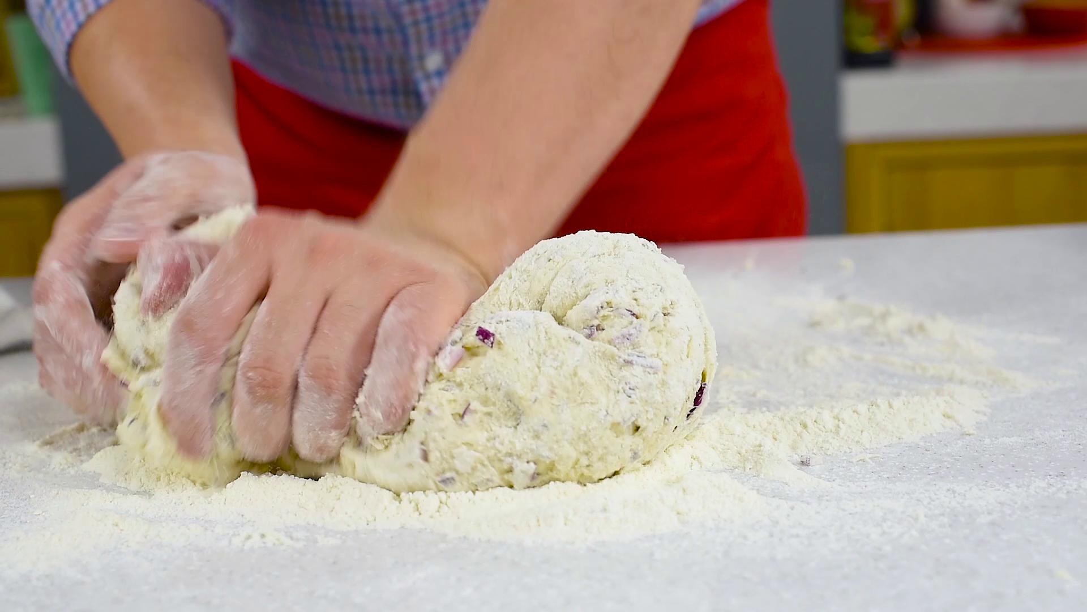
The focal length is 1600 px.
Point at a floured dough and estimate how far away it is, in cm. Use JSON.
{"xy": [493, 378], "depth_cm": 77.9}
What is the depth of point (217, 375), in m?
0.80
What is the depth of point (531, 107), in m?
0.88
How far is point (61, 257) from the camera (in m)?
0.90
